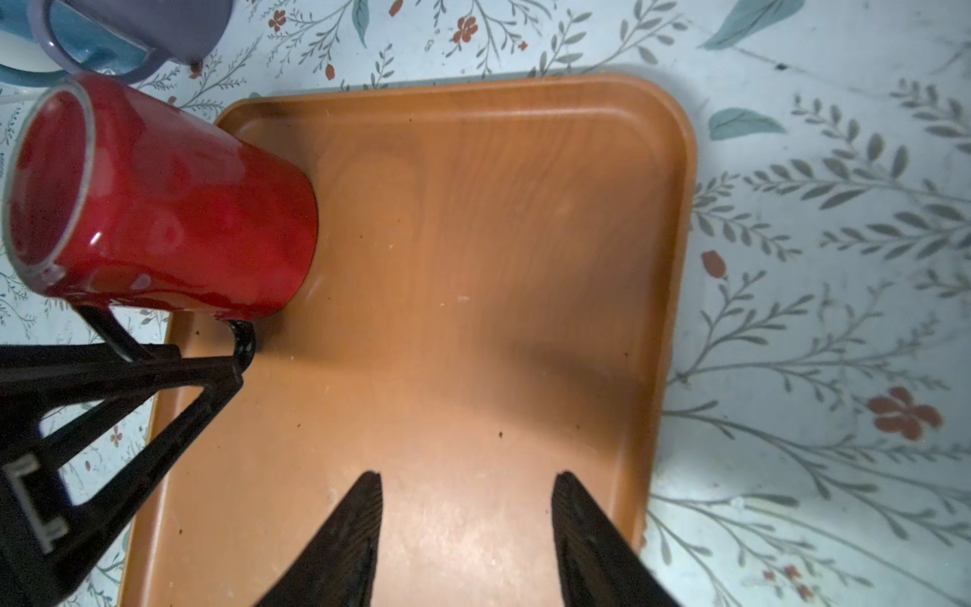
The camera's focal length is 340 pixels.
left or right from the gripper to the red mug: Left.
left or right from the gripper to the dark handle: Left.
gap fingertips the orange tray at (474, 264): 0.086 m.
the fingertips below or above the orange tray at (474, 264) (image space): Below.
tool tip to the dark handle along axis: 0.096 m.
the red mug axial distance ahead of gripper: 0.063 m.
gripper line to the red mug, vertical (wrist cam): 0.061 m up.
